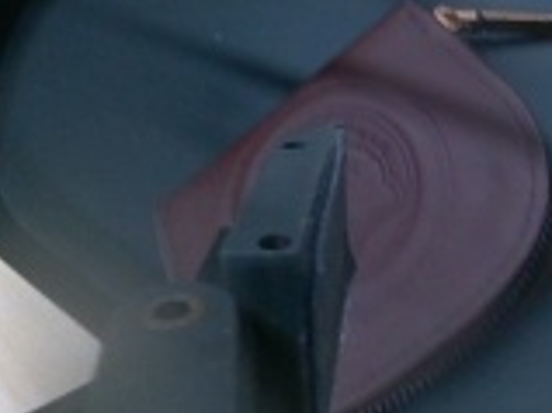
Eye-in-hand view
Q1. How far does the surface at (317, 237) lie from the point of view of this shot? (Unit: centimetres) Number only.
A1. 8.2

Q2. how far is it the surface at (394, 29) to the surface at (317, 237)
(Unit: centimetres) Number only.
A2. 12.9

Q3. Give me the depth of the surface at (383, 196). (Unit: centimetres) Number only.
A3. 18.5

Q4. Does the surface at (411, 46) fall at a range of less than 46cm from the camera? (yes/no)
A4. yes

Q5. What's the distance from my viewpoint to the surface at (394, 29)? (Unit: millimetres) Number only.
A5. 197

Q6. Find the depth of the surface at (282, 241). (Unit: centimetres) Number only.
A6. 7.9

